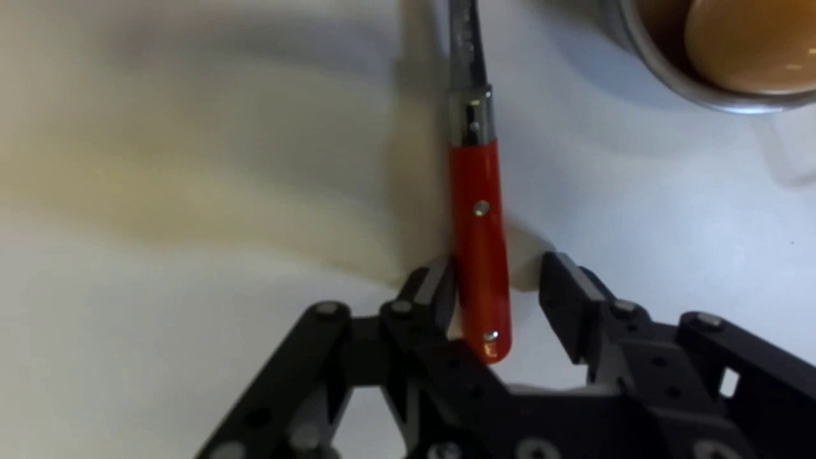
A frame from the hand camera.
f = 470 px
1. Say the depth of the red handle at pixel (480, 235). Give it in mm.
145 millimeters
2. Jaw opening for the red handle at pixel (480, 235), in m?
0.016 meters
